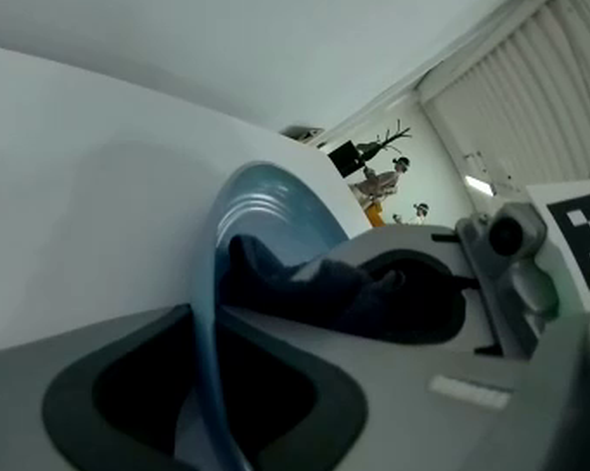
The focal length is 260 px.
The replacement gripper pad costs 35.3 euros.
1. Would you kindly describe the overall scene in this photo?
This is a tilted, close-up view from a gripper, with grey parts that have dark-rimmed openings filling the lower part of the picture. A translucent bluish curved object and some dark blue fabric are near the middle, against a large white surface. In the background there are pale walls and what look like people or figures with dark headwear.
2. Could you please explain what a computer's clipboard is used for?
It temporarily holds copied or cut content so that it can be pasted somewhere else.
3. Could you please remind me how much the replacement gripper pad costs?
35.3 euros
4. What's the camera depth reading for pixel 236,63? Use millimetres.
About 336 millimeters
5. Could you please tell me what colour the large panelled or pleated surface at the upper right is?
It is a whitish or pale grey colour.
